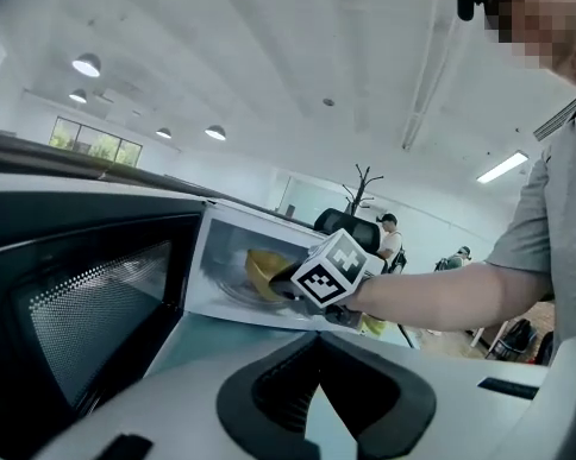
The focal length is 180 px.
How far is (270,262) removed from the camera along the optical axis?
0.477m

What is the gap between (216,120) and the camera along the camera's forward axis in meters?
5.525

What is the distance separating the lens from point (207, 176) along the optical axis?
5.747 m

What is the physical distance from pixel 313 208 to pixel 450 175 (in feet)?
11.620

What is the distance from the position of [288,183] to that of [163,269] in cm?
485.9

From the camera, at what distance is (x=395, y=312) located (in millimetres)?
208

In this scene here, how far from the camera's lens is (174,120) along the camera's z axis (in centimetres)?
548.6

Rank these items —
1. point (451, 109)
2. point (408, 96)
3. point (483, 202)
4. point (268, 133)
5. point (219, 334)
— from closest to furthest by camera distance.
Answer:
point (219, 334)
point (451, 109)
point (408, 96)
point (483, 202)
point (268, 133)

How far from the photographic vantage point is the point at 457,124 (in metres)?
2.069

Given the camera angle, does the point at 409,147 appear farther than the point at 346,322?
Yes

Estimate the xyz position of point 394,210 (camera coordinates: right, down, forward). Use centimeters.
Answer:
(246.0, -48.3, 373.4)

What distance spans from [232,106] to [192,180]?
274.9 cm

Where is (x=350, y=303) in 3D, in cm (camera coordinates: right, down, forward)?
(9.4, 11.4, 25.0)

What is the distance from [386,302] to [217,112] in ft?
22.395

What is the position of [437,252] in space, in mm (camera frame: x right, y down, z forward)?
(3387, 475, 3236)

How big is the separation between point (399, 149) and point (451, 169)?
1.383m

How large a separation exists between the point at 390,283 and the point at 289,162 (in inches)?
193.37

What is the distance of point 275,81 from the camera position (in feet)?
11.115

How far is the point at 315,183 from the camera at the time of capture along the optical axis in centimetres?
464.2

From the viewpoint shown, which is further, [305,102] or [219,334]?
[305,102]

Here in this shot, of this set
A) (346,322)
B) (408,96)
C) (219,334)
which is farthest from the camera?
(408,96)

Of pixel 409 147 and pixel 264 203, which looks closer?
pixel 409 147

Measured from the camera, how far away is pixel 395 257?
7.019ft
